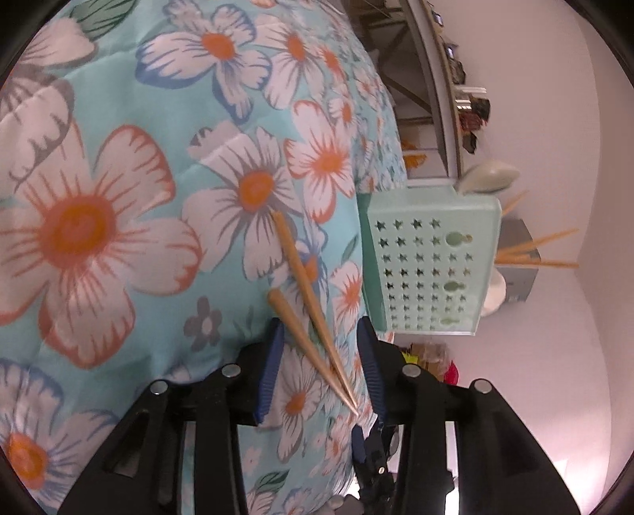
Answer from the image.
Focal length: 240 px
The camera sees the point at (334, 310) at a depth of 17.4 cm.
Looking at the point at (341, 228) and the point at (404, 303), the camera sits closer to the point at (341, 228).
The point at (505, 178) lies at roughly 15.5 cm from the camera.
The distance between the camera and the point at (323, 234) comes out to 15.4 cm.
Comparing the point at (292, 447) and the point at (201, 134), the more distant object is the point at (292, 447).
